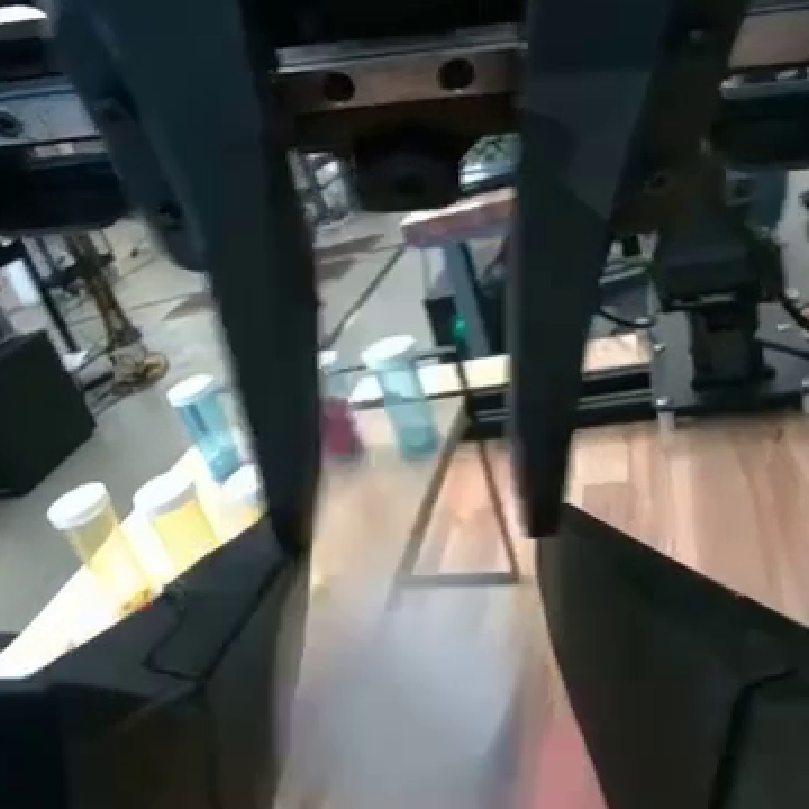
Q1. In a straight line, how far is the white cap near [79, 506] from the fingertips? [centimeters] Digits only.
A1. 26.6

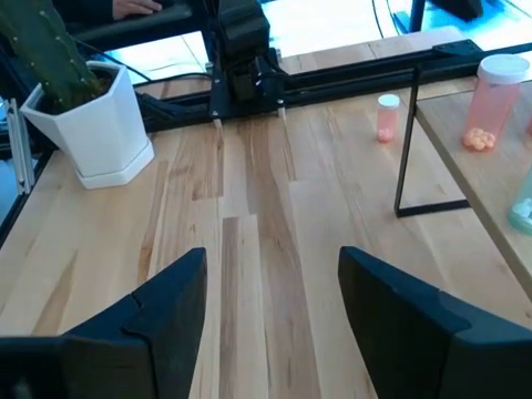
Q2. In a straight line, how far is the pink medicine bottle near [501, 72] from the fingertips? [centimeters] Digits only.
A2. 20.2

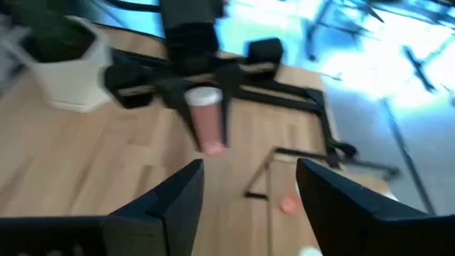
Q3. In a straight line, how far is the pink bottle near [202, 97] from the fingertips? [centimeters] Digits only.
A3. 13.3

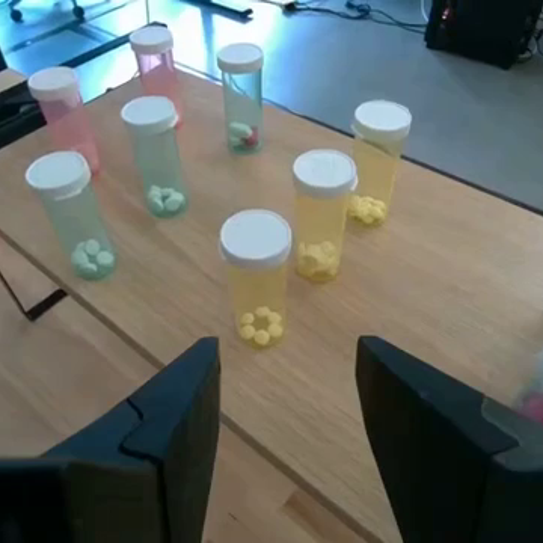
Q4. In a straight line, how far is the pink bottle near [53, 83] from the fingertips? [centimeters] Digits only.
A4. 22.9

